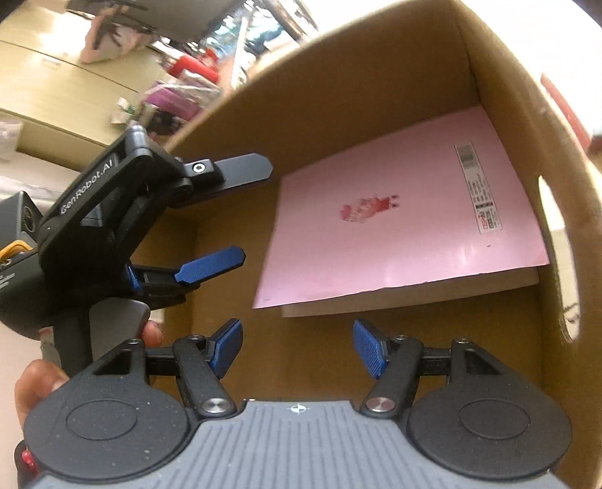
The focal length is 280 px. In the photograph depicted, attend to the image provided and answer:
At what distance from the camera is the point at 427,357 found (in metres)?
0.084

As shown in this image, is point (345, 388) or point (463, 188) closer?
point (463, 188)

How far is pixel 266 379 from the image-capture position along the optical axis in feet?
0.731

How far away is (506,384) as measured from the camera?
0.176 feet

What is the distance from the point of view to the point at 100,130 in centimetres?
79.9

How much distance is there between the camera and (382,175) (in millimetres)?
183

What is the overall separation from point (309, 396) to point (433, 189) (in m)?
0.172

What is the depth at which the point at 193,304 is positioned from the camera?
1.007 feet

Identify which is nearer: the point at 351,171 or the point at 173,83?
the point at 351,171

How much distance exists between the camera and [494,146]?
13.4 centimetres

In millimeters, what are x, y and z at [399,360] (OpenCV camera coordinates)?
(30, 32, 78)

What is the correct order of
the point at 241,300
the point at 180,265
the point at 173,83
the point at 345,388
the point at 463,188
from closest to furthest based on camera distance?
the point at 463,188 → the point at 345,388 → the point at 241,300 → the point at 180,265 → the point at 173,83

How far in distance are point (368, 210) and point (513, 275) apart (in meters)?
0.104

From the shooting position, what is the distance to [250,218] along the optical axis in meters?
0.274

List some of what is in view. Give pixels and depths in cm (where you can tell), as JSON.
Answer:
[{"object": "barcode label", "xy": [478, 188], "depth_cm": 13.9}, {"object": "pink book", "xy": [399, 222], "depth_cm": 16.8}, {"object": "cardboard box", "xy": [338, 94]}]

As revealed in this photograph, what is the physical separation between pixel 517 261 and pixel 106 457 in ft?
0.587

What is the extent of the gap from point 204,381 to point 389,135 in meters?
0.195

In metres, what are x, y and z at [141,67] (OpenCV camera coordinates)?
(-0.754, -0.904, 0.938)
